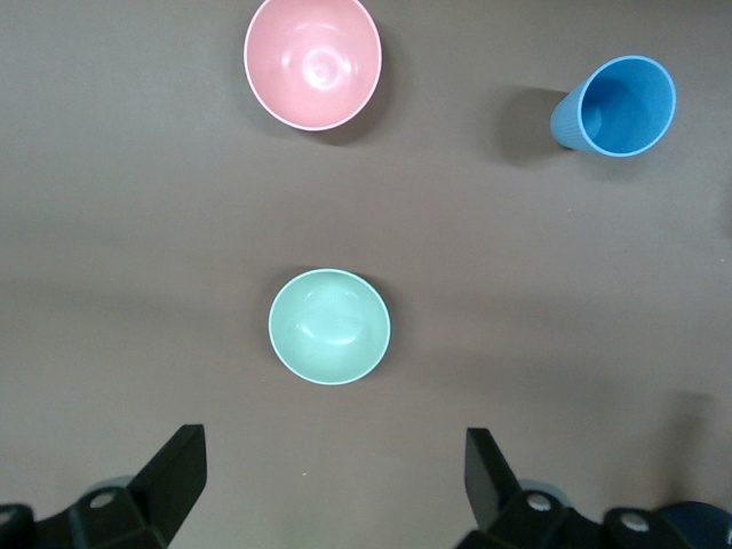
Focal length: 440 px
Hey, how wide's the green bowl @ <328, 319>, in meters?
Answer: 0.139 meters
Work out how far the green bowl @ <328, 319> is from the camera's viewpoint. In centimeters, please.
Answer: 54.2 centimeters
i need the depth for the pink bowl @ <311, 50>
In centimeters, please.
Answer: 46.7 centimeters
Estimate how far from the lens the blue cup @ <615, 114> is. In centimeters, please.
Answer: 45.1 centimeters
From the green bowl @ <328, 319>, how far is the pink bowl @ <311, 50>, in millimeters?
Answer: 302 millimeters
